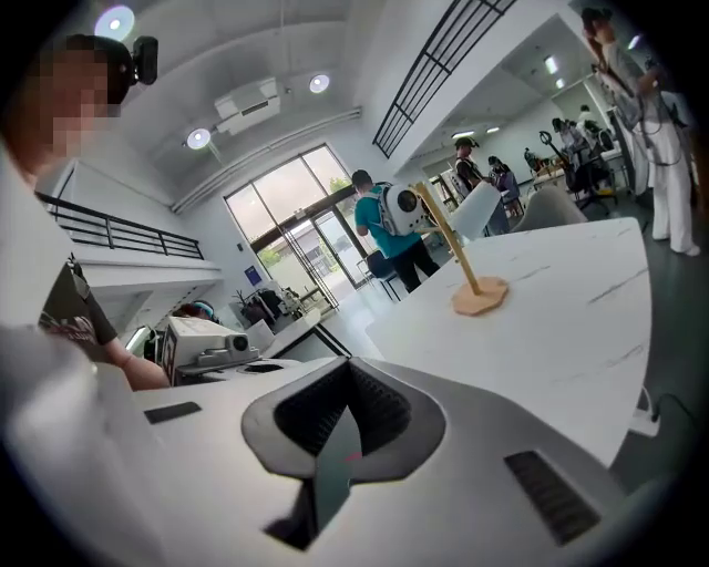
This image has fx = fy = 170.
How much larger is the depth of the surface at <233, 290> than that of the tree at <465, 261>? Reply in plain English.
Answer:
Roughly 3.4 m farther from the camera.
is the camera less than 0.42 m away from the cup at <480, 210>
Write 1 for yes and 0 for no.
Answer:
1
How far away does the surface at <261, 173> sit from the point where this was shot? Reply in plain English.
Answer:
The surface at <261, 173> sits about 4.0 m away.
Does the surface at <312, 298> sit beyond the 2 m mark from the camera? Write 1 for yes and 0 for no.
Answer:
1
Range to the surface at <271, 193>? Reply in plain English.
Answer:
4.1 m, roughly.
